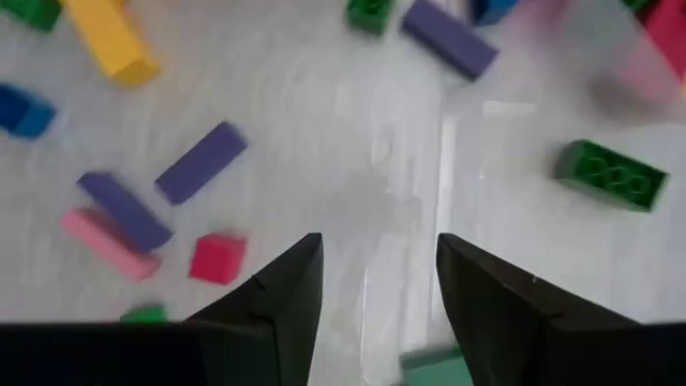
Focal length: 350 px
- nearest fingertip candidate the small red block near 220,250 vs the purple bar near 430,25: The small red block.
- L/R offset to the pink bar near 87,224: Left: 8.2 inches.
- distance from fingertips to the green block near 594,169: 9.2 inches.
